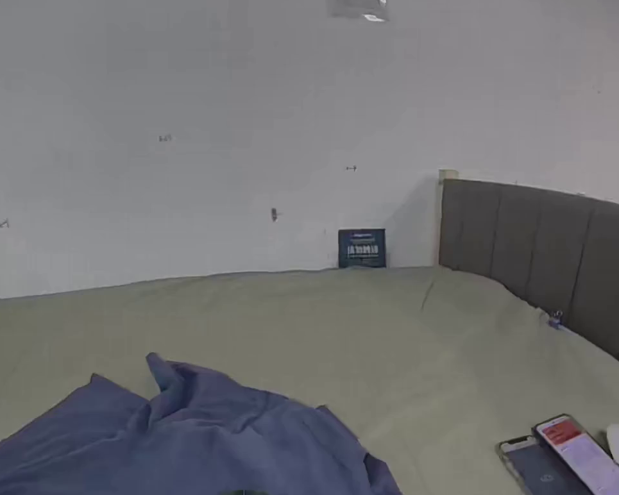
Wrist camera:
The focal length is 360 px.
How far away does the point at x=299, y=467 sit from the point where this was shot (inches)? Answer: Around 13.0 inches.
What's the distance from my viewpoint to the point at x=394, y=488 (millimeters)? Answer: Somewhere near 306 millimeters.
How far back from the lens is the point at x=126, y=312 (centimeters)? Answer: Roughly 80.5 centimeters from the viewpoint.
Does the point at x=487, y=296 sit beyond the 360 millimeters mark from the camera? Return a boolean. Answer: true
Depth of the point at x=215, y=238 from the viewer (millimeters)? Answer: Somewhere near 1217 millimeters.
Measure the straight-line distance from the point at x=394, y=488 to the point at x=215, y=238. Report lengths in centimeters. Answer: Around 103.4 centimeters, point to point.
